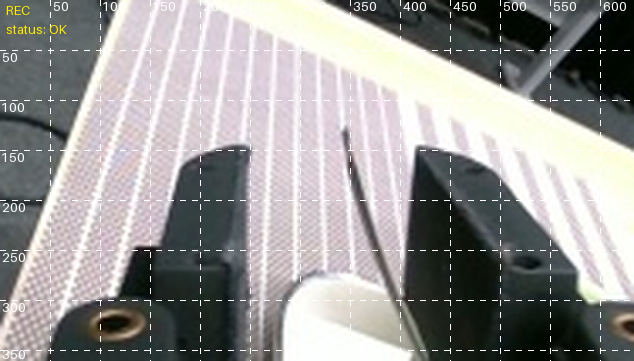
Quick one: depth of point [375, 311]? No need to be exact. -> 10 inches
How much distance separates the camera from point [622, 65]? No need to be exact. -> 103 inches
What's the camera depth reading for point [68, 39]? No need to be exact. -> 55 inches
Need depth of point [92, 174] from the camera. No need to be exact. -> 10 inches
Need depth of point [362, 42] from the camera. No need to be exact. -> 17 inches
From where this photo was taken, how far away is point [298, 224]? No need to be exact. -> 11 inches
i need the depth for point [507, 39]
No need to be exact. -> 103 inches
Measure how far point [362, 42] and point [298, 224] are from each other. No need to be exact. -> 7 inches
